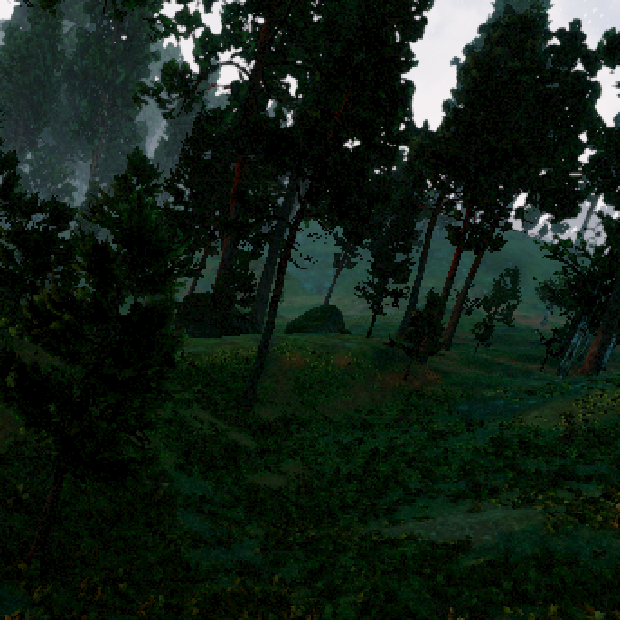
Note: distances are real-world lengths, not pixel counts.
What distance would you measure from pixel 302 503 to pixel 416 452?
6.83 m

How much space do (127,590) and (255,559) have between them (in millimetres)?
4104

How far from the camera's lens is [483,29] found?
2602 inches

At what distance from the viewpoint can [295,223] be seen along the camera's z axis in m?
31.6

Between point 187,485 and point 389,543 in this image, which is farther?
point 187,485

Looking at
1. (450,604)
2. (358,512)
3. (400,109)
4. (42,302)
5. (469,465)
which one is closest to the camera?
(42,302)

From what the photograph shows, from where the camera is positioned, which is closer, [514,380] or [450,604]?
[450,604]

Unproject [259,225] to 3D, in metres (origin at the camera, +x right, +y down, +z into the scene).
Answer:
(-5.97, -9.36, 63.82)

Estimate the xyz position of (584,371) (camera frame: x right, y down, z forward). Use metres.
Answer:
(17.99, 4.15, 41.79)

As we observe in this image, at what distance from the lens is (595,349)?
1637 inches

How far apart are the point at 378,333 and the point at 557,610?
5850cm

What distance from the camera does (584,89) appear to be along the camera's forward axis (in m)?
53.5

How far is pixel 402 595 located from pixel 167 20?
2497 centimetres

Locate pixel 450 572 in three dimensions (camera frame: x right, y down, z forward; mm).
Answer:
(3182, 6159, 14186)

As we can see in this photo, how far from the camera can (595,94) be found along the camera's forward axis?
2087 inches

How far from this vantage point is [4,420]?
17.6 metres

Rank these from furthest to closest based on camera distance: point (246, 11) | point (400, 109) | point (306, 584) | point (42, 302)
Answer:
point (246, 11), point (400, 109), point (306, 584), point (42, 302)

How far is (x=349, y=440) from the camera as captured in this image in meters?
28.6

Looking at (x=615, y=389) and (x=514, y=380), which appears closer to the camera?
(x=615, y=389)

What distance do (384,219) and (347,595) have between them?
64935 mm

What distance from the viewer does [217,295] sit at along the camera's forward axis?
169ft

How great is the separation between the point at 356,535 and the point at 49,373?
13063 millimetres

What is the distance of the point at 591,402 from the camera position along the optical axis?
103 ft
